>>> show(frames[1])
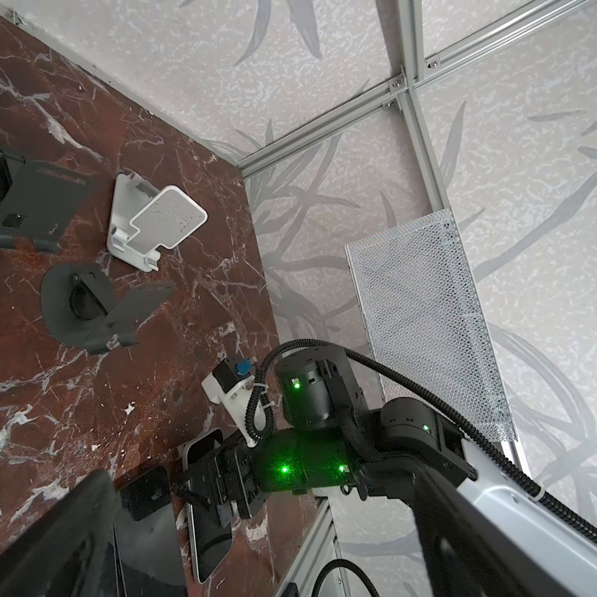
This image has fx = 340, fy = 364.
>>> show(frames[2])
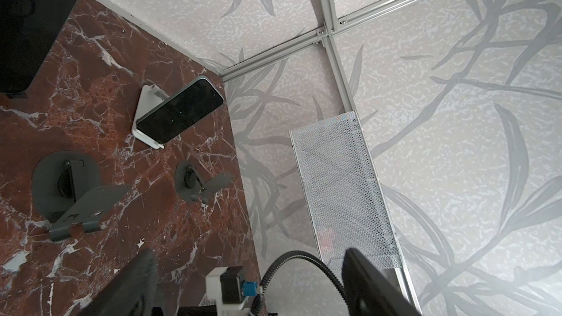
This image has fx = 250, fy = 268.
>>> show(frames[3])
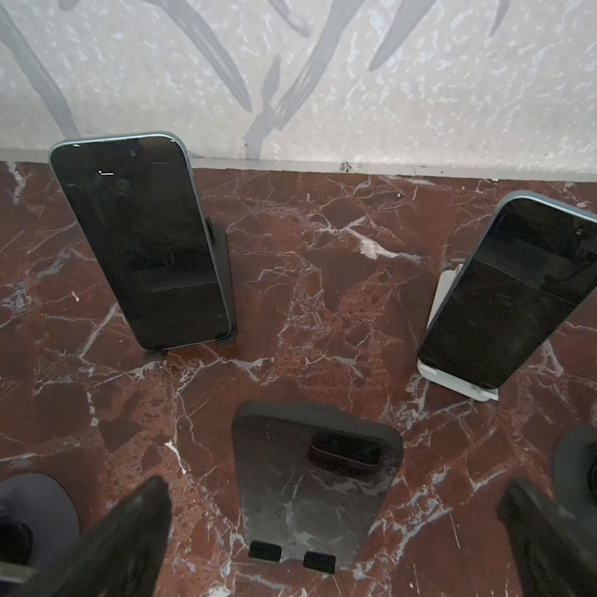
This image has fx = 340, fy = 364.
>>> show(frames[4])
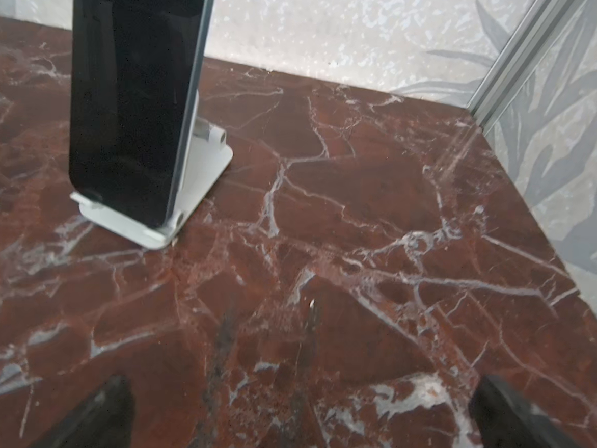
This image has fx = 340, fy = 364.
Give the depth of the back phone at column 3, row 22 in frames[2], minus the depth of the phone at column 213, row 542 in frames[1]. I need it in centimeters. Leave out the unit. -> -18.9
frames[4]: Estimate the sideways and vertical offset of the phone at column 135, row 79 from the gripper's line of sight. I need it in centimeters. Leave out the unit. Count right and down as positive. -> (-8.5, -5.5)
